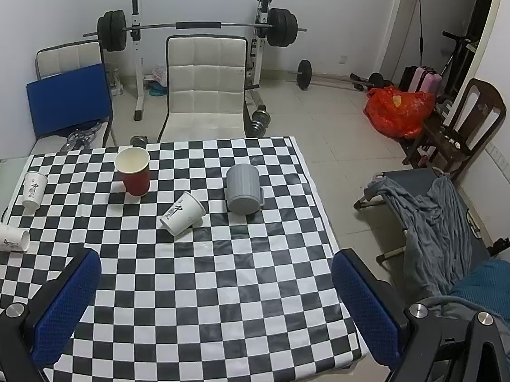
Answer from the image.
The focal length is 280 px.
If the red cup at (x=133, y=172) were pushed to the left in the image, would it end up nearer the photo's centre?
No.
Which image half, right or left, should the arm drop a lid in so it shares a side with the red cup at (x=133, y=172)?
Left.
